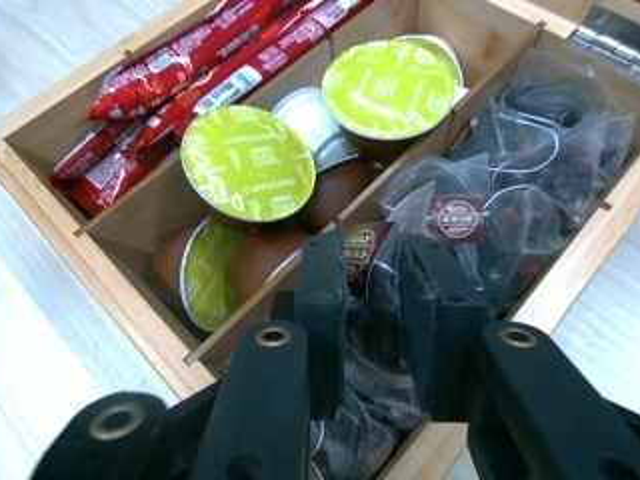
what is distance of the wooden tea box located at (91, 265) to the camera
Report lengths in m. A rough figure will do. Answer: about 0.16 meters
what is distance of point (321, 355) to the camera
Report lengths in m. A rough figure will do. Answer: about 0.08 meters
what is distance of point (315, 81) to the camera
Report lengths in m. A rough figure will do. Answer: about 0.21 meters
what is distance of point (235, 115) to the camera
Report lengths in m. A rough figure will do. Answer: about 0.18 meters
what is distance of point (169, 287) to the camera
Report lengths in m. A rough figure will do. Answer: about 0.19 meters
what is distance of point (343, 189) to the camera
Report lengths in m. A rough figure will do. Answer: about 0.19 meters
